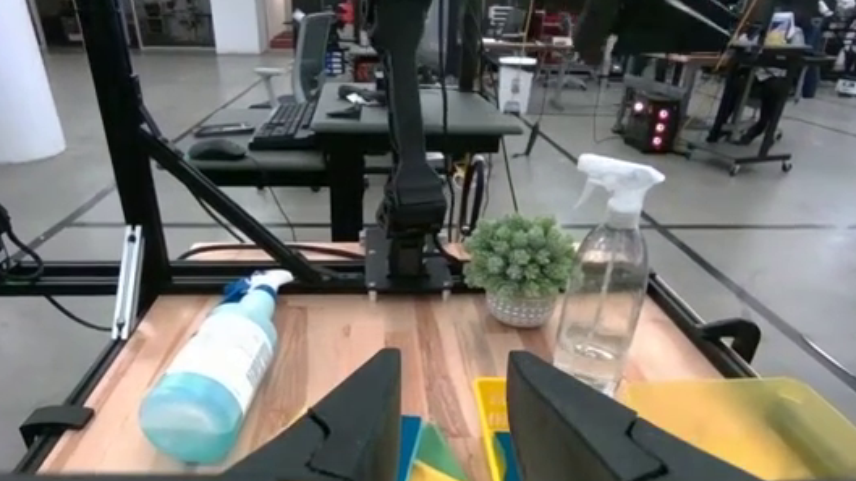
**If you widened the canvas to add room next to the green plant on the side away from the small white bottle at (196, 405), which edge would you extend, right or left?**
right

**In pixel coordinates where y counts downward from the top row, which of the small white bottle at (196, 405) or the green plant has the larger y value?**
the small white bottle

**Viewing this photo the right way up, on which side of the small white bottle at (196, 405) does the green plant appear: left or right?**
right

